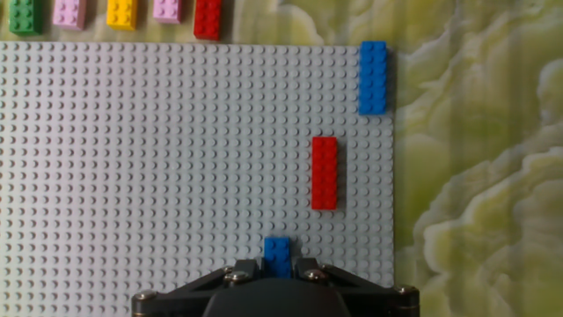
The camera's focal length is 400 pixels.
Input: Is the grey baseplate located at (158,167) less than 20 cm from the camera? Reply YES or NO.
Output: NO
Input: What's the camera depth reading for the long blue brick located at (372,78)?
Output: About 26.0 cm
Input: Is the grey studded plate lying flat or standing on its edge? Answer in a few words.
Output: Lying flat
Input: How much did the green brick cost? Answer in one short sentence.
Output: I can't tell its price from the photo.
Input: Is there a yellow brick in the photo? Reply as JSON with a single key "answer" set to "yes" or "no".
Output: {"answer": "yes"}
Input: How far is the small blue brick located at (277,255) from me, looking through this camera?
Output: About 25.3 cm
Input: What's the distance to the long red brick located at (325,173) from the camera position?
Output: About 25.7 cm
